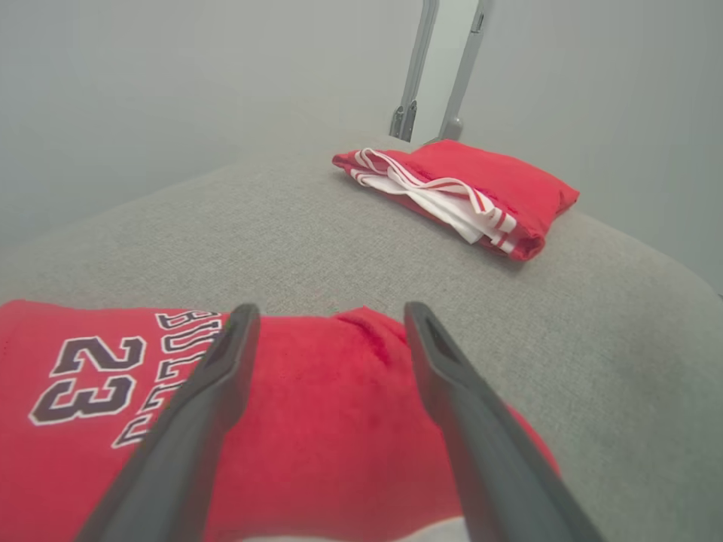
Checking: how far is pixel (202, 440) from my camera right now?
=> 0.065m.
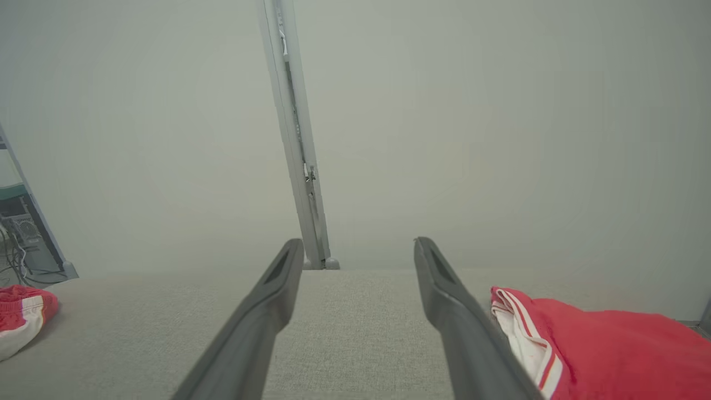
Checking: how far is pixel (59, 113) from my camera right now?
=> 0.732m.
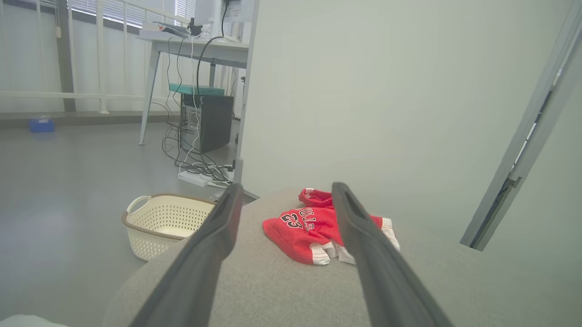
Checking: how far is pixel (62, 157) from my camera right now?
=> 1.233m.
